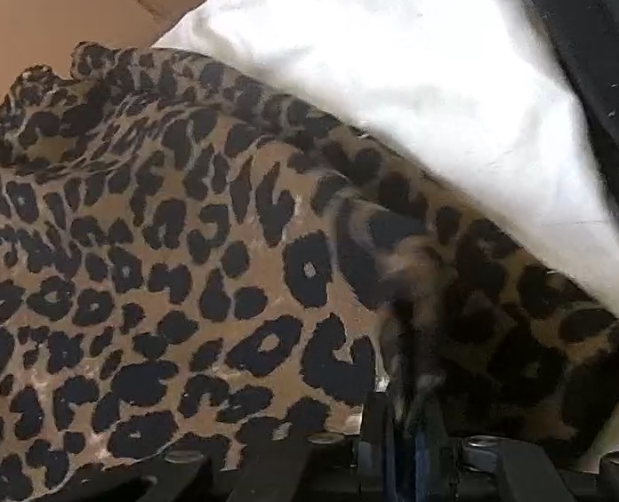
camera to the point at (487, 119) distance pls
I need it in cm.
19.4
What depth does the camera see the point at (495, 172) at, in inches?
7.3
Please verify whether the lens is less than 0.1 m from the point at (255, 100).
No.
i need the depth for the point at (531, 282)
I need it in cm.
15.2
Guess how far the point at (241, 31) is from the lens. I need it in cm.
31.2
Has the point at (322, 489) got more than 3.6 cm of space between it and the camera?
Yes.
